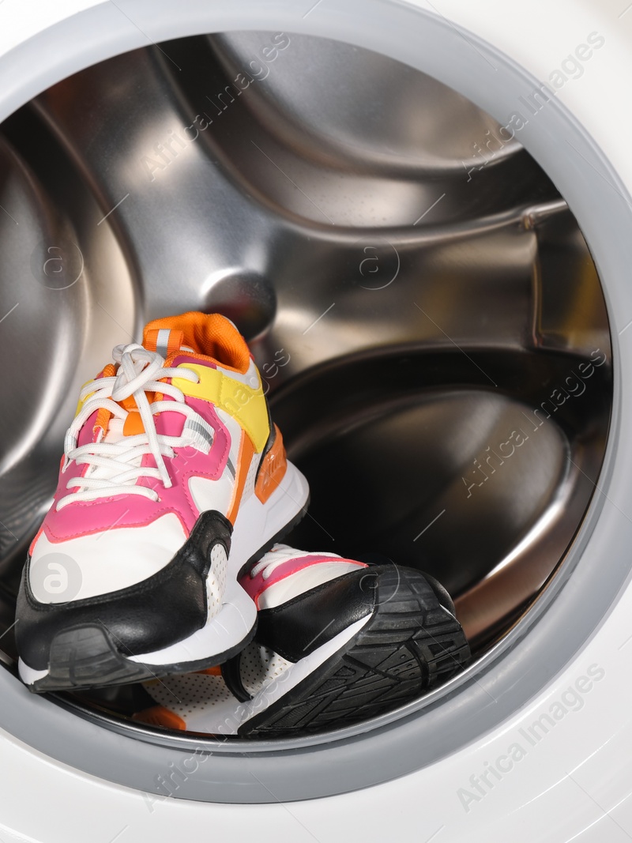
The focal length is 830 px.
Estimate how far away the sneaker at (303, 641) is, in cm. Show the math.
Edge pixels: (135, 717), (469, 652)
Real span across the line of sight ~ 26.0 cm
Apparent span = sqrt((469 - 135)**2 + (717 - 652)**2) = 340 px
Distance = focal length * real span / apparent span = 830 * 26.0 / 340 = 63.5 cm
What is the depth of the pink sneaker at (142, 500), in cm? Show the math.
Edge pixels: (216, 314), (97, 688)
Real span across the line of sight ~ 29.3 cm
Apparent span = sqrt((216 - 97)**2 + (688 - 314)**2) = 392 px
Distance = focal length * real span / apparent span = 830 * 29.3 / 392 = 62.0 cm
